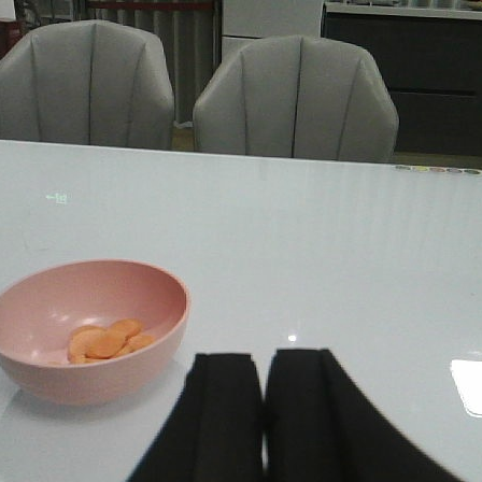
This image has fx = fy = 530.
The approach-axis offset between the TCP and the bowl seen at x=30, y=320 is 22.9 cm.
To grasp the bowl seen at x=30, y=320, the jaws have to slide left.
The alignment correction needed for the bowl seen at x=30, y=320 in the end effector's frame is 15.8 cm left and 10.7 cm down.
